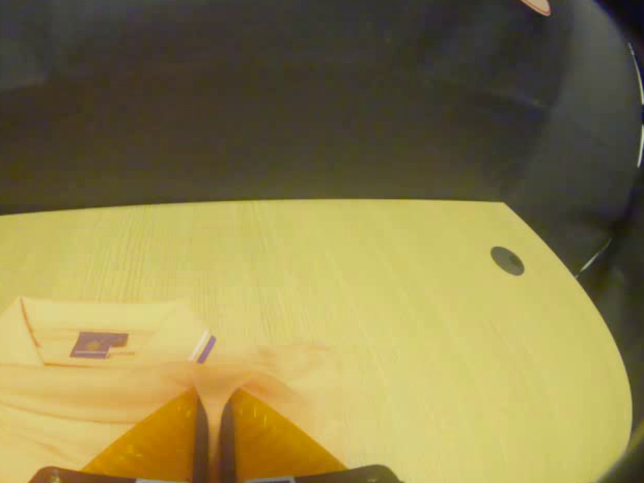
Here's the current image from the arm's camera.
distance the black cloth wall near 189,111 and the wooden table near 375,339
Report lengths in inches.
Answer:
10.5in
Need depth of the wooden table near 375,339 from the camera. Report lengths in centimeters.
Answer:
It's roughly 24.3cm from the lens.
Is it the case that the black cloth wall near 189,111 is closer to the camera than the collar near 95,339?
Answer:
No
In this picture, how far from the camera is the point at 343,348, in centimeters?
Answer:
It's about 23.0cm away.
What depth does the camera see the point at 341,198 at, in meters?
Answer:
Depth: 0.399m.
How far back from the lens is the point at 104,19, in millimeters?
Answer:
It's 167mm away.
